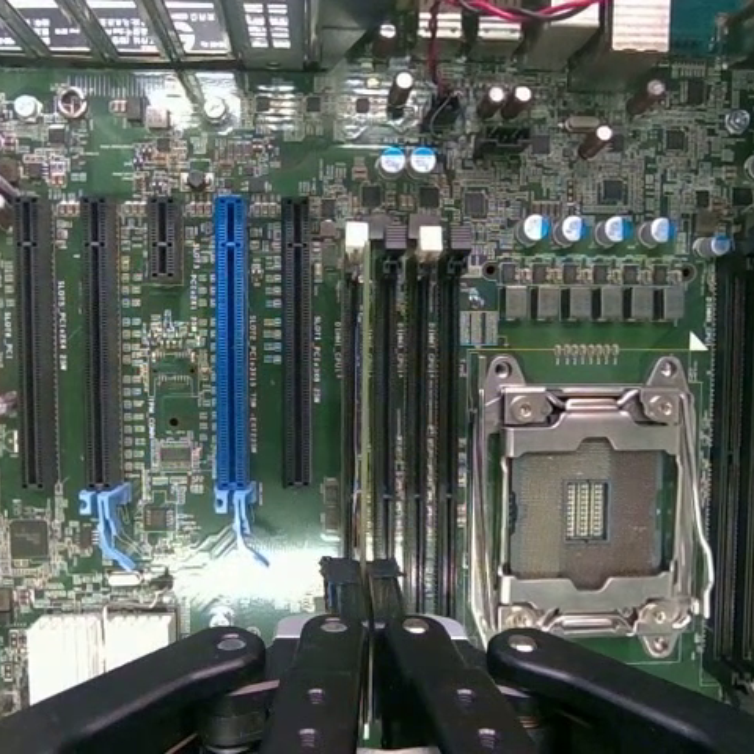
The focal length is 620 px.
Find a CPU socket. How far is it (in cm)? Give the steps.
Position in the image: (586, 519)
Opposite edges: (589, 634), (592, 385)
Span in pixels = √((592 - 589)² + (634 - 385)²) = 249 px
Actual span ≈ 8.4 cm
Depth = focal length · actual span / span in pixels = 620 · 8.4 / 249 = 20.9 cm
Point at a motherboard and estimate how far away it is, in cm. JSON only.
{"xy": [223, 336], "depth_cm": 19.4}
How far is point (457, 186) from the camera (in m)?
0.201
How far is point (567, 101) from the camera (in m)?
0.202
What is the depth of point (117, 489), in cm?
19.4
